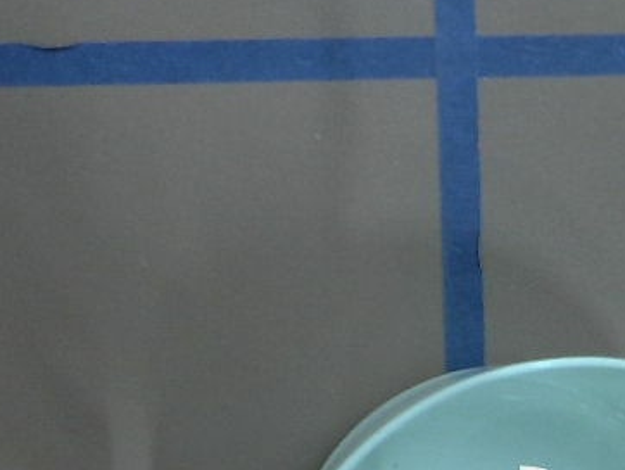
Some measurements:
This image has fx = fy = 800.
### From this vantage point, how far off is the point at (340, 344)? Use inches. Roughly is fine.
The depth of the point at (340, 344) is 8 inches.

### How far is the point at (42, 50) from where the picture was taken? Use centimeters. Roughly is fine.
The depth of the point at (42, 50) is 18 centimeters.

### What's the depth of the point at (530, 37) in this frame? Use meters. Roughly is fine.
The point at (530, 37) sits 0.19 meters from the camera.

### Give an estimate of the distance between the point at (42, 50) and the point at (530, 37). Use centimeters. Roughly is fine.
Measured point to point, the point at (42, 50) and the point at (530, 37) are 12 centimeters apart.

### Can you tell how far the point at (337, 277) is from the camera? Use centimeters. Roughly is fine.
In this image, the depth of the point at (337, 277) is roughly 19 centimeters.

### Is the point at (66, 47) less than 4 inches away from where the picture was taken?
no

